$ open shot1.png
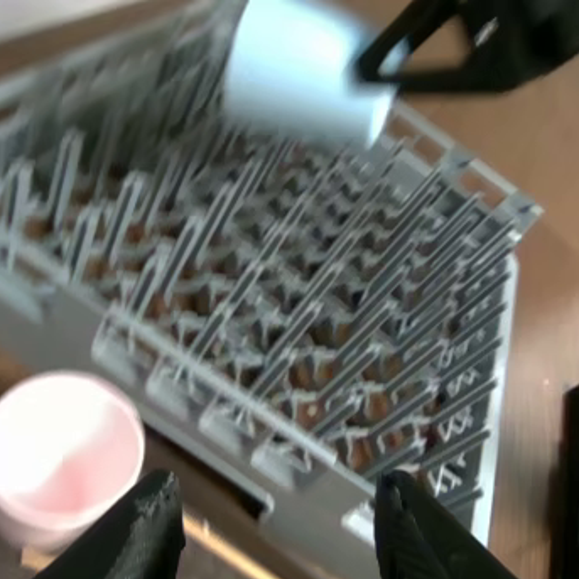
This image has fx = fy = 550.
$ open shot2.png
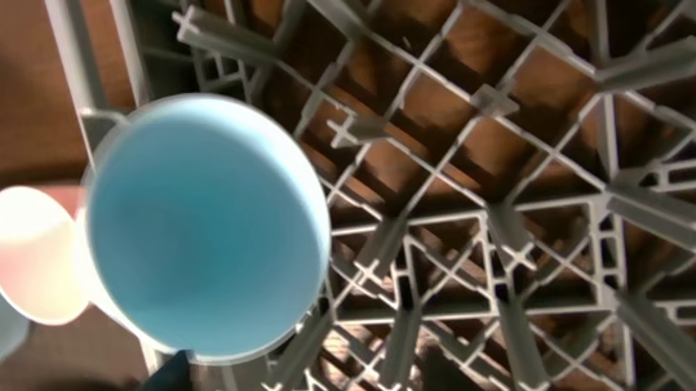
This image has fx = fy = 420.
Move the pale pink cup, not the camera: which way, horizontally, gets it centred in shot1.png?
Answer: Right
